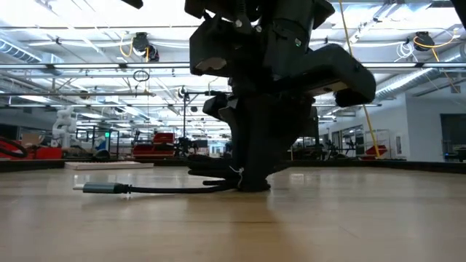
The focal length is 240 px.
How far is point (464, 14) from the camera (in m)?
0.356
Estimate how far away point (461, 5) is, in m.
0.353
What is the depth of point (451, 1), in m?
0.360
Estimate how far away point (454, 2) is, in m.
0.358
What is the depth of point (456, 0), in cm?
35.5
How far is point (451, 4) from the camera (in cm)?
36.2
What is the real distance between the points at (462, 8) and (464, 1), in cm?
1.0
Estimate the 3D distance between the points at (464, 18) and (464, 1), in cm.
2.4
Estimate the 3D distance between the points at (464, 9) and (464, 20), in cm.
1.6
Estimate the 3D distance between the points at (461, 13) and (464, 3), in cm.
1.4
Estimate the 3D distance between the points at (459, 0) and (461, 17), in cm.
2.6
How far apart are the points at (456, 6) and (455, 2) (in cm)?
0.6
